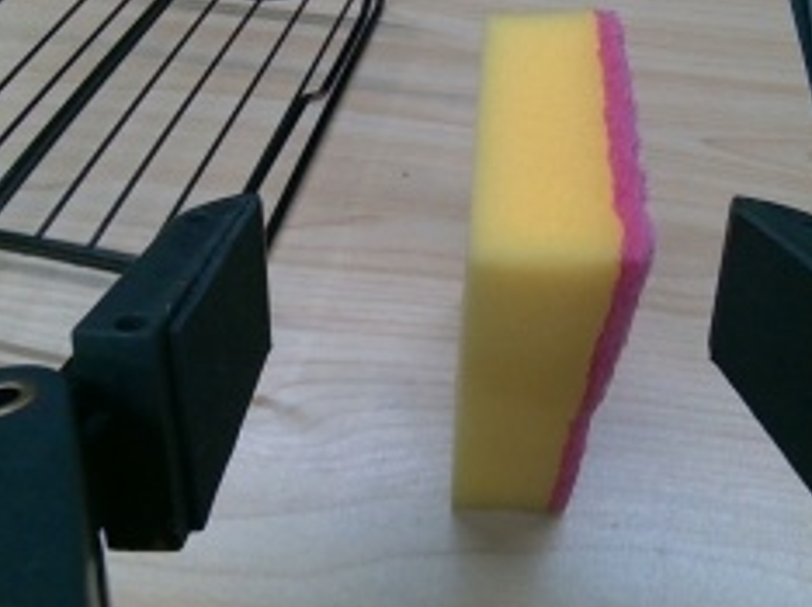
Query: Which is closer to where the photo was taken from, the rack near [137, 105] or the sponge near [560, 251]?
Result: The sponge is closer to the camera.
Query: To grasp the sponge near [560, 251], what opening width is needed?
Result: About 2.8 centimetres.
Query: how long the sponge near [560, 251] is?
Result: around 12.1 centimetres
